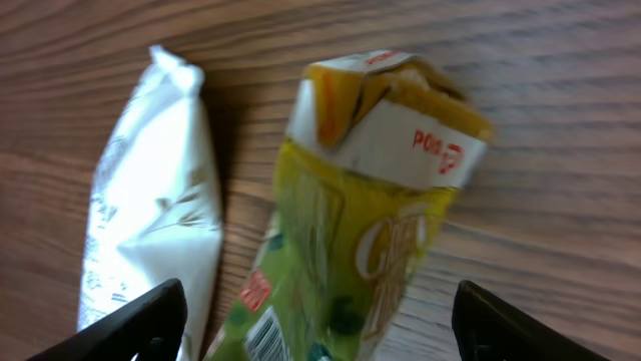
Along where the gripper points, the separation between its tips and the white packet is 4.0 cm.
Lining my fingers up with the white packet takes a sideways move of 6.7 cm to the left.
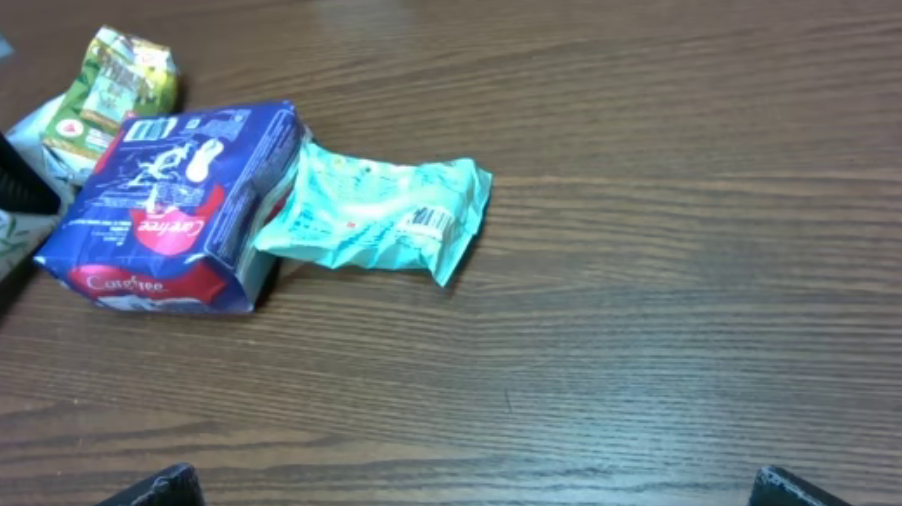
Along where the gripper points, the separation between its tips and the barcode at x=151, y=129 is 28.4 cm.
Lining my fingers up with the barcode at x=151, y=129 takes a sideways move of 20.1 cm to the left.
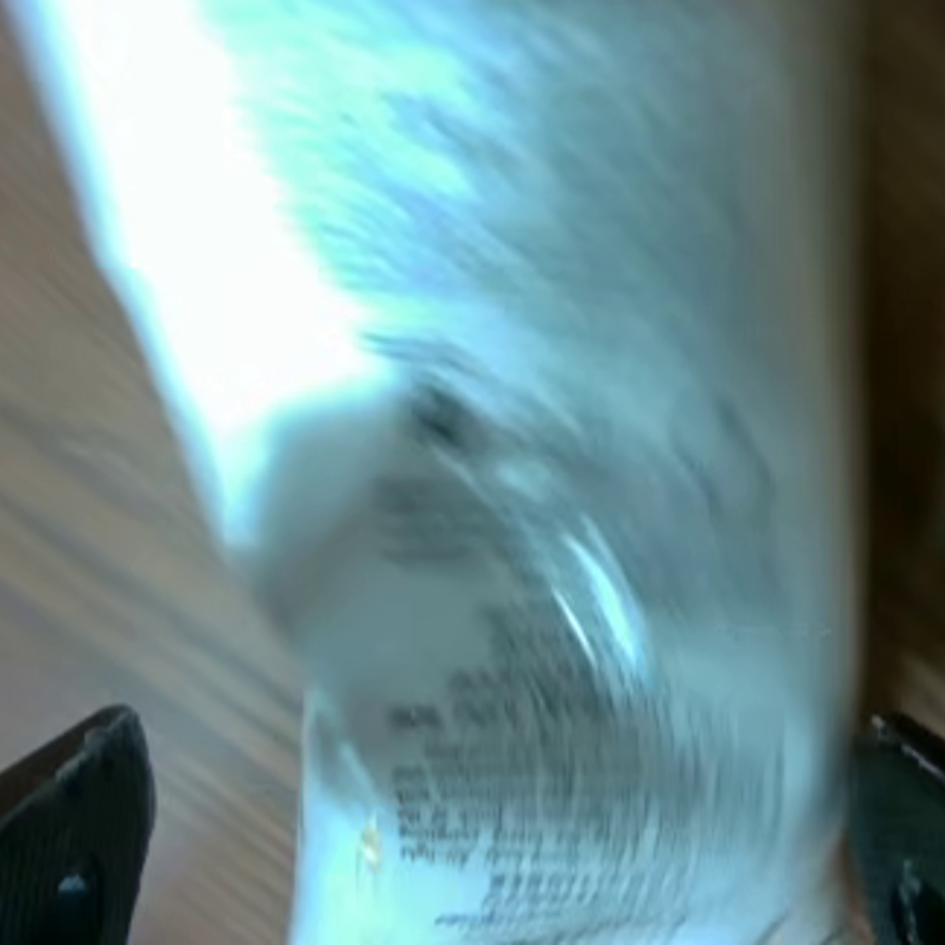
Along where the gripper points, the separation between its tips and the white packet is 2.1 cm.
Lining my fingers up with the white packet takes a sideways move of 0.4 cm to the left.
